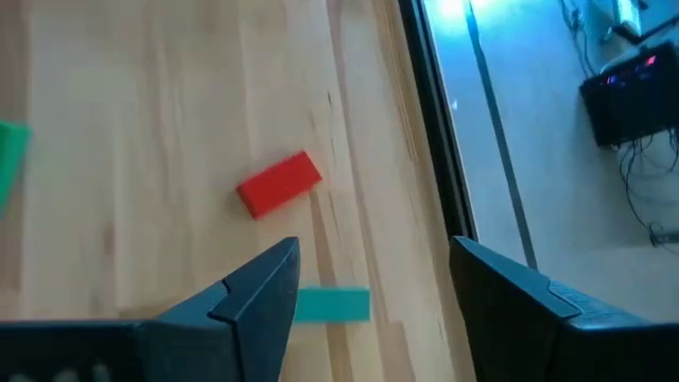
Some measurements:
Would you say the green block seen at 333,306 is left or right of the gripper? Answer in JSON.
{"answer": "left"}

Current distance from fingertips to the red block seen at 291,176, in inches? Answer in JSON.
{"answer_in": 6.8}

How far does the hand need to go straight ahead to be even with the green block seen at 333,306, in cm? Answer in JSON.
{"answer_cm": 11.8}

